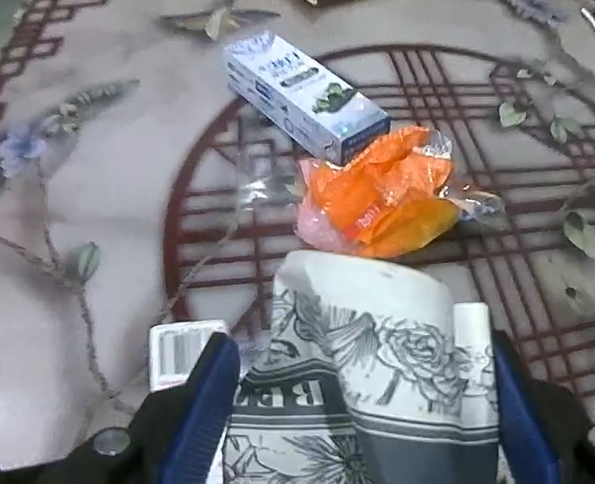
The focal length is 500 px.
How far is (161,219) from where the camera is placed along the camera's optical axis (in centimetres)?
34.3

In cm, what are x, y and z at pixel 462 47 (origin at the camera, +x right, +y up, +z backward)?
(16.6, 19.9, -46.9)

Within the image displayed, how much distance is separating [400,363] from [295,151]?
307 millimetres

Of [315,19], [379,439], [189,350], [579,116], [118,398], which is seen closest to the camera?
[379,439]

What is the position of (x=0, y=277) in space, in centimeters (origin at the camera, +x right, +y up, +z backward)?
(-21.3, -2.7, -31.3)

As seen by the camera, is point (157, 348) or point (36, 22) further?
point (36, 22)

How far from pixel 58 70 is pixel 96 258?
24.6 centimetres

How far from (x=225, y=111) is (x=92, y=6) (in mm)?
279

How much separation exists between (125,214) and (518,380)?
1.009ft

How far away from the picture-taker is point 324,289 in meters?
0.09

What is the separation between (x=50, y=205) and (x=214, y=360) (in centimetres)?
30.3

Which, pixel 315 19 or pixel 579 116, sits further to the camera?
pixel 315 19

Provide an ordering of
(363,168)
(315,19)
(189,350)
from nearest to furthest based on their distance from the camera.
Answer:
(189,350), (363,168), (315,19)

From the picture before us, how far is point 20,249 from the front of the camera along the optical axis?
327 mm

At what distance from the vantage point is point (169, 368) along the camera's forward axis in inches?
8.84

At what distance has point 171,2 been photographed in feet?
1.71

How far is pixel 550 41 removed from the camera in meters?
0.49

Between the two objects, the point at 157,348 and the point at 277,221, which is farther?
the point at 277,221

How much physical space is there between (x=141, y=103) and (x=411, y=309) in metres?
0.38

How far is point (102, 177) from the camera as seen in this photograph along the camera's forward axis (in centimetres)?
36.6

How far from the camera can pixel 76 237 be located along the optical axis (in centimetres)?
33.3

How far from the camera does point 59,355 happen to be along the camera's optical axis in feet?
0.93

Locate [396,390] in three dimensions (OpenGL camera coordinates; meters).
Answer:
(0.017, -0.026, -0.084)
